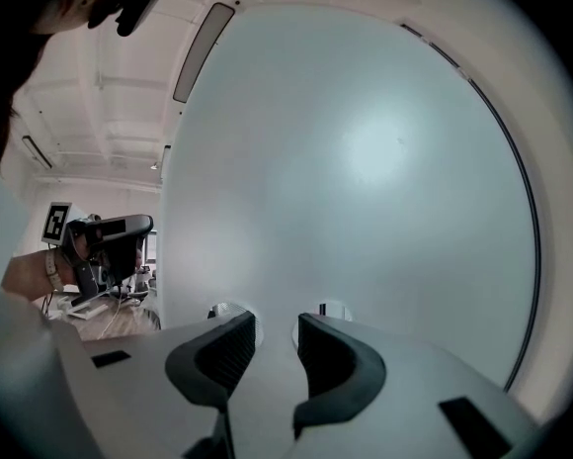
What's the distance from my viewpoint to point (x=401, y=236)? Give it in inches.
The depth is 5 in.
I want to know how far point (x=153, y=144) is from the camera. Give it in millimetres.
Approximately 2445 mm.
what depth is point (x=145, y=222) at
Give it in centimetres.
Looks like 18 cm.
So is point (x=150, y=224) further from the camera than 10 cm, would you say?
Yes.
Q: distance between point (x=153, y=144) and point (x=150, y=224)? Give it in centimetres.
408 cm
